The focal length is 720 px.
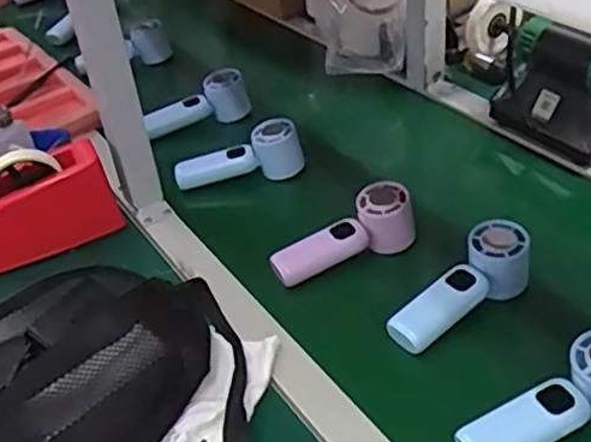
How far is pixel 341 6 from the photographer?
1.005 m

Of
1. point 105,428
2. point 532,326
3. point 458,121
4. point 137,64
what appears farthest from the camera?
point 137,64

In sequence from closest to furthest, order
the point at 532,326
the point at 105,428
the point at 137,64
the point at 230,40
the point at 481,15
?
1. the point at 105,428
2. the point at 532,326
3. the point at 481,15
4. the point at 137,64
5. the point at 230,40

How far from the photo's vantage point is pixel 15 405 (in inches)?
21.87

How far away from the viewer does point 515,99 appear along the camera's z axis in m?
0.851

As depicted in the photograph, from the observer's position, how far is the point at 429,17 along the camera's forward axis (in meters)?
0.933

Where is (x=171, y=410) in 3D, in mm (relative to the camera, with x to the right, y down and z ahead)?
(-98, 149, 567)

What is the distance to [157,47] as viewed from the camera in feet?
3.849

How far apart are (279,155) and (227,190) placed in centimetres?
7.5

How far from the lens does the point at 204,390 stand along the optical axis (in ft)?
1.946

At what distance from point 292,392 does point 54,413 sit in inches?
7.63

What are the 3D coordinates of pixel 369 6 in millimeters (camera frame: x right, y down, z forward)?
(103, -298, 999)

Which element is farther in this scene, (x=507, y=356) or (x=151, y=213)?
(x=151, y=213)

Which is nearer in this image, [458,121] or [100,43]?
[100,43]

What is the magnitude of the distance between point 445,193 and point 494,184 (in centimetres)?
7.6

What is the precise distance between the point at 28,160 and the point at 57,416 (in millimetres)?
312

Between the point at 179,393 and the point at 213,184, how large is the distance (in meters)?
0.335

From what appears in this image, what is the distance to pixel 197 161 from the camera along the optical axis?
2.788 feet

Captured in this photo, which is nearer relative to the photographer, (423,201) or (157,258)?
(157,258)

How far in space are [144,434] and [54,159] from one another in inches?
13.39

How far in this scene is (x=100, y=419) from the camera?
0.537 metres

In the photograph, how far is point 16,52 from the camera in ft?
3.652

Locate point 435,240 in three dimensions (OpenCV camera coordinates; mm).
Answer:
(198, 28, 1023)
